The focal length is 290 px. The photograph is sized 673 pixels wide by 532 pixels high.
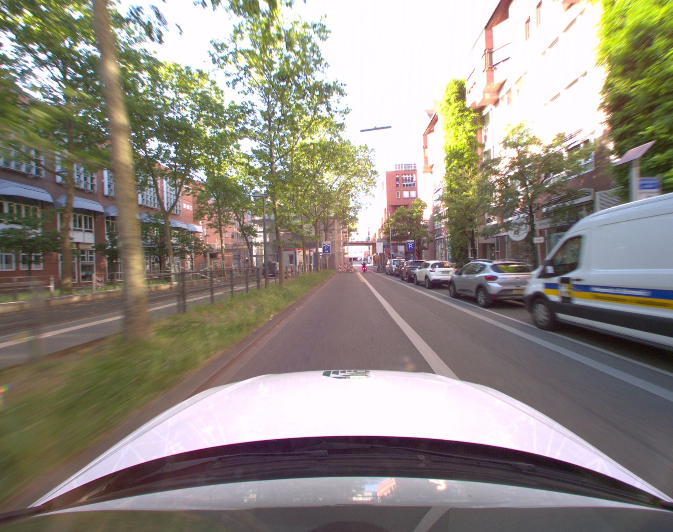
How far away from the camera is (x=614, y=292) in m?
4.48

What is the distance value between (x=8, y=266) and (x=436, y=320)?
3547cm

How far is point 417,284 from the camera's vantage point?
60.6 ft

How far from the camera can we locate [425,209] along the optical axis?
45037 mm

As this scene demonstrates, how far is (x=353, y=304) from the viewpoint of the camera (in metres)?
10.5

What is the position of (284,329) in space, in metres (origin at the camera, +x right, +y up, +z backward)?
(-1.21, -1.48, -6.81)

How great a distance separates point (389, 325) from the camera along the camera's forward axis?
275 inches

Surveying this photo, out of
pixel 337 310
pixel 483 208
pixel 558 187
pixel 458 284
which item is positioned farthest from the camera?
pixel 483 208

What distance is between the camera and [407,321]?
7.33 meters

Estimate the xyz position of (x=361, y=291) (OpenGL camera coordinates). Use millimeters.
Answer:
(1332, -1331, -15183)

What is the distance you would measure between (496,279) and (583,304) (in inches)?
152

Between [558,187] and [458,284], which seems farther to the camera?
[558,187]

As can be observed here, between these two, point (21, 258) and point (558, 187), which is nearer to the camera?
point (558, 187)

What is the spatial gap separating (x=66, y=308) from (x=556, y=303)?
660 inches

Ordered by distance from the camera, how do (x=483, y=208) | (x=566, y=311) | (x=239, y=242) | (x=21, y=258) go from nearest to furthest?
(x=566, y=311), (x=483, y=208), (x=21, y=258), (x=239, y=242)

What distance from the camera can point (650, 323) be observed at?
154 inches

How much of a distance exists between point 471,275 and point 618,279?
585cm

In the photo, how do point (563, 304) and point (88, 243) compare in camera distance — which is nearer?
point (563, 304)

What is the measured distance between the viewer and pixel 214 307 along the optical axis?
8.30 metres

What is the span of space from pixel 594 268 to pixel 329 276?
24784 millimetres

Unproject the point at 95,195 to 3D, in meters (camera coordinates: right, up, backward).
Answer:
(-27.87, 8.05, -33.74)

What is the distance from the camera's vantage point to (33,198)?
2547 cm

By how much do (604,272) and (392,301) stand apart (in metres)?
7.17
